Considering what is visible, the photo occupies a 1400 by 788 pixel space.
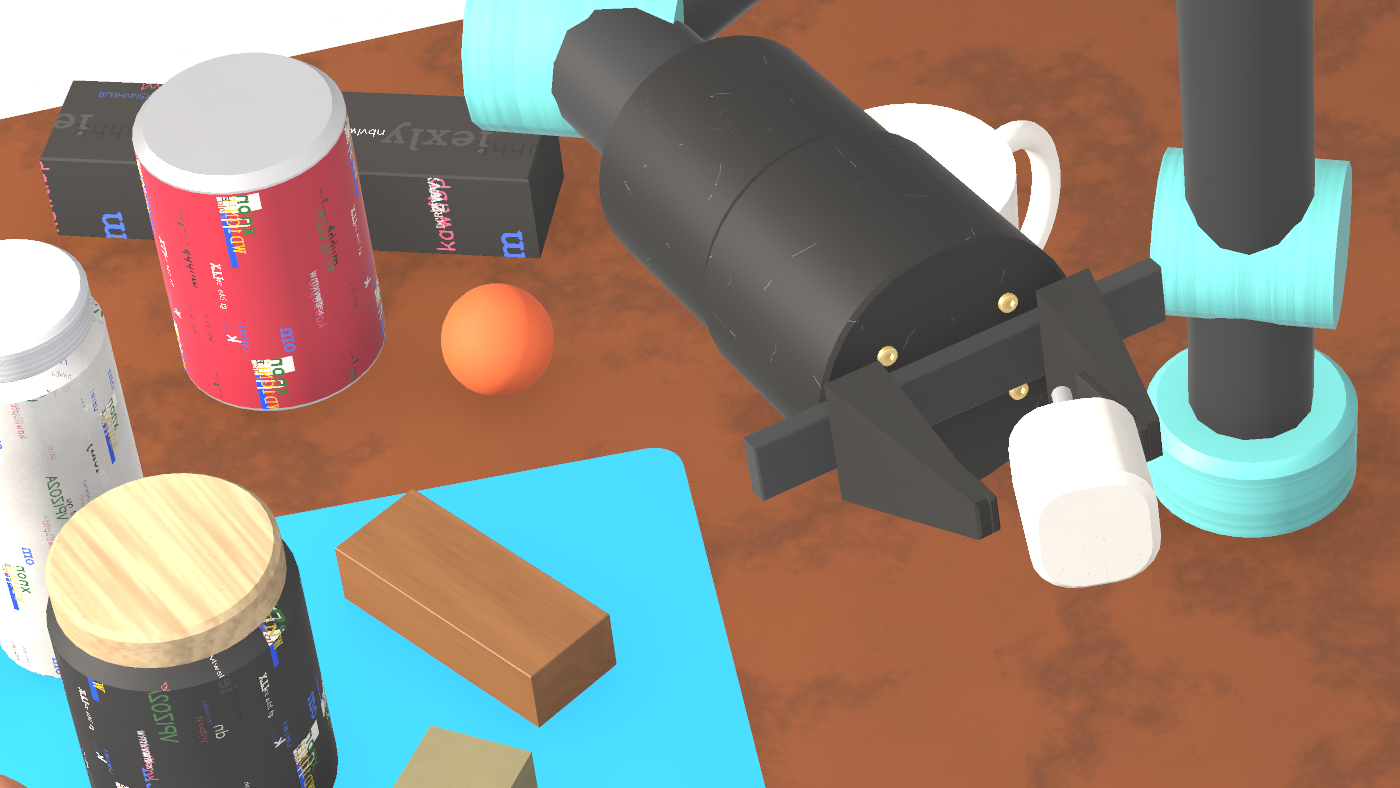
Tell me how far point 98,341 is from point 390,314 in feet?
0.70

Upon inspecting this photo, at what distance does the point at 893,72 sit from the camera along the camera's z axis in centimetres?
162.8

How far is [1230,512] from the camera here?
142.2cm

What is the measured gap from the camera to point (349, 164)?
1.48m

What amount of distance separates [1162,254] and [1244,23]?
0.373ft

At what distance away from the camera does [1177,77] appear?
5.288ft

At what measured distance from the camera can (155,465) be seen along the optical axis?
59.25 inches

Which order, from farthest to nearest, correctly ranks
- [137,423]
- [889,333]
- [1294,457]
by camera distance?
[137,423] > [1294,457] > [889,333]

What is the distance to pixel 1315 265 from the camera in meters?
1.35

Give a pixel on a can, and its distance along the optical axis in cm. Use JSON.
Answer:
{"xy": [261, 230], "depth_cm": 145.7}

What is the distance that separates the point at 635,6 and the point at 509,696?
1.044 ft

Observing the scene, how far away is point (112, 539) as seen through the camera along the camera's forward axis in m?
1.32

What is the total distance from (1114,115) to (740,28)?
0.508 ft

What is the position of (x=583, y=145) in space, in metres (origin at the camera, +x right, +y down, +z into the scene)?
(-0.044, -0.094, 1.612)

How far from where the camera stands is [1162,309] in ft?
3.46

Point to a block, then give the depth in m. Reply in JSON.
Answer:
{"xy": [476, 607], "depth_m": 1.405}

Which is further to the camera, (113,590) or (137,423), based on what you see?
(137,423)

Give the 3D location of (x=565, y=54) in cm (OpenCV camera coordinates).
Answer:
(-3.6, -9.2, 115.9)

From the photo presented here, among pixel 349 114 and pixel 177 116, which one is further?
pixel 349 114
